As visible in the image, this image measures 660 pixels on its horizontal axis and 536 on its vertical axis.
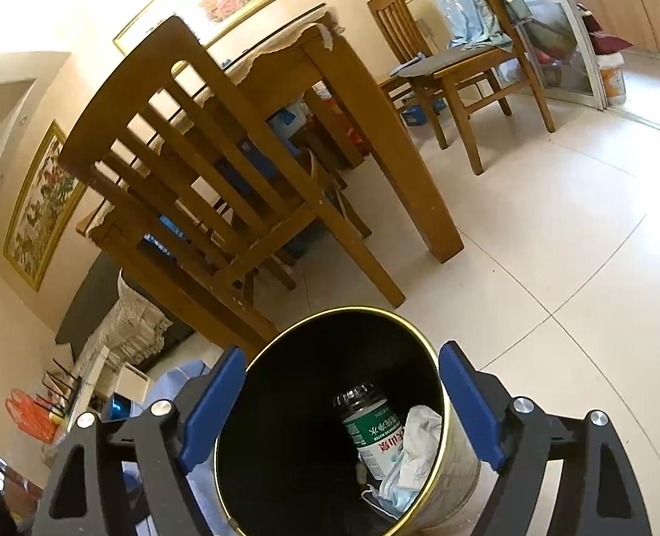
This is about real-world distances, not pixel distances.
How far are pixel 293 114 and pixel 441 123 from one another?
86.9 centimetres

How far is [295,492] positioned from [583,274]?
0.736 m

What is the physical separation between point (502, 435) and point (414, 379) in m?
0.245

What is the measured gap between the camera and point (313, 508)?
26.9cm

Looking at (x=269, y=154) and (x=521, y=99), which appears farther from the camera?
(x=521, y=99)

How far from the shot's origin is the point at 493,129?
1151 mm

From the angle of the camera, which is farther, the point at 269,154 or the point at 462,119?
the point at 462,119

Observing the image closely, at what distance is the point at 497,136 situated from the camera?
109.6 cm

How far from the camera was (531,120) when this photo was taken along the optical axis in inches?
40.15

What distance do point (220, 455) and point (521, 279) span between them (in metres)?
0.731

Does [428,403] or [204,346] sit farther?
[204,346]

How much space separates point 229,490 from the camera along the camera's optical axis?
21.6 cm

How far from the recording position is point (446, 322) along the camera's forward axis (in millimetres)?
703

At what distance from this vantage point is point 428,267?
86.8cm

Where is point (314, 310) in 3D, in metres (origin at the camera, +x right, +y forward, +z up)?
(-0.056, 1.071, -0.156)

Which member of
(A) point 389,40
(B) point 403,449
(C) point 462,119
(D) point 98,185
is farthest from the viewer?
(A) point 389,40

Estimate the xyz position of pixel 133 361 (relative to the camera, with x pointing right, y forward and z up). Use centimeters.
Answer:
(-135.6, 161.9, -63.9)

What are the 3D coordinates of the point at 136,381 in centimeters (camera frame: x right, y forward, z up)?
(-110.0, 131.3, -64.0)

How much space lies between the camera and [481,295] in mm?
683

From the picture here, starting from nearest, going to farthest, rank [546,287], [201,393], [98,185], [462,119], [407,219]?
[201,393] < [98,185] < [546,287] < [462,119] < [407,219]

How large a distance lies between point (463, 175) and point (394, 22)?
1026 millimetres

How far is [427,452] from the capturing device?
258mm

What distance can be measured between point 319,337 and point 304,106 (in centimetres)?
163.0
